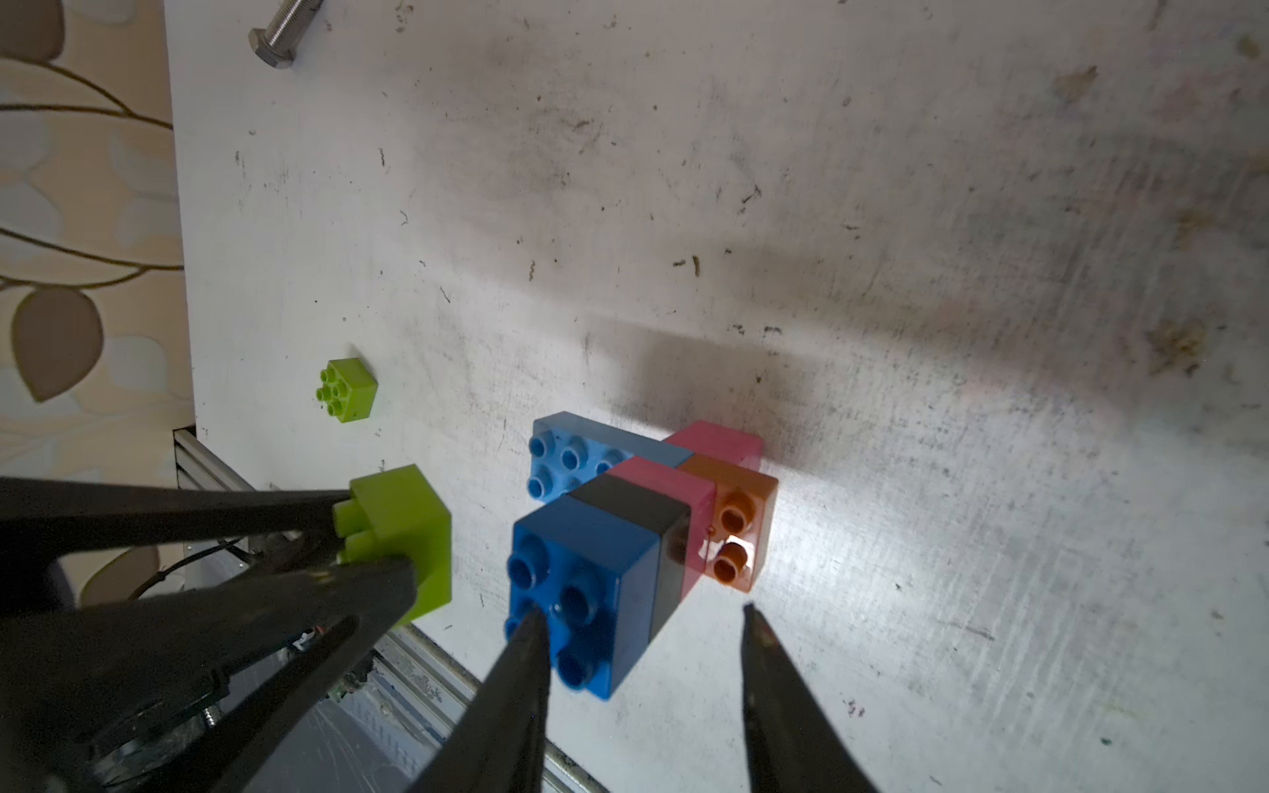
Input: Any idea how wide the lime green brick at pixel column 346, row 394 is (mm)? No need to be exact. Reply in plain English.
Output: About 40 mm across.
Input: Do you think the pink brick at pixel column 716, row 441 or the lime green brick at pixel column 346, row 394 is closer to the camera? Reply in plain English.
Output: Should be the pink brick.
